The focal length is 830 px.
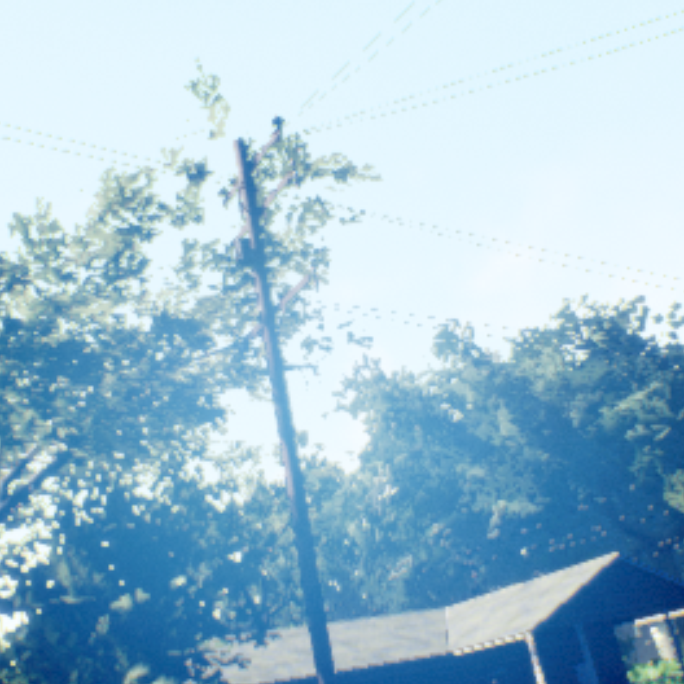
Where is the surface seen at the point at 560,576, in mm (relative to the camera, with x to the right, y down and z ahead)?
(8699, 9362, 33013)

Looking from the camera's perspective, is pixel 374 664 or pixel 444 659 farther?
pixel 444 659

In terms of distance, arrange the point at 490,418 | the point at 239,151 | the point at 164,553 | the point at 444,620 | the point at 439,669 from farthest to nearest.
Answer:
the point at 490,418 → the point at 444,620 → the point at 439,669 → the point at 239,151 → the point at 164,553

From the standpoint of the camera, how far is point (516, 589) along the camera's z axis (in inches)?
1381

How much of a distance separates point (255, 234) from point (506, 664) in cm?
2704

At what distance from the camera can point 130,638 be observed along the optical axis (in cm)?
764

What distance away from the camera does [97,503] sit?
9108mm

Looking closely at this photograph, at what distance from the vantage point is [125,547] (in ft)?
31.1

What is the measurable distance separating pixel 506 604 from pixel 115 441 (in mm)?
21533

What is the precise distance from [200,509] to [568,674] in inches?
1256

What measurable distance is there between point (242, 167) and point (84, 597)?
23.4 feet

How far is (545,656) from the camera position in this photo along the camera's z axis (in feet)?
115

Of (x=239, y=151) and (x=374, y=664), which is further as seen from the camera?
(x=374, y=664)

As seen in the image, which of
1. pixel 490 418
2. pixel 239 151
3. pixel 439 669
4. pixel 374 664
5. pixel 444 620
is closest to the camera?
pixel 239 151

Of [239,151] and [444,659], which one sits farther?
[444,659]

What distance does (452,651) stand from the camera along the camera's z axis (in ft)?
101

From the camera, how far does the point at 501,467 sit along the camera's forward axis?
258 feet

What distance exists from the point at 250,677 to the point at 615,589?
1426 cm

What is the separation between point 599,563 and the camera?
1245 inches

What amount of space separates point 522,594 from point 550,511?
159ft

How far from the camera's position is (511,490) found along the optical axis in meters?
78.8

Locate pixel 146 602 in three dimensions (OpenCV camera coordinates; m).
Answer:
(-2.08, 2.79, 8.85)

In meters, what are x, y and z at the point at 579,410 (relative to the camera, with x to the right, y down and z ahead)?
(22.54, 6.64, 78.87)
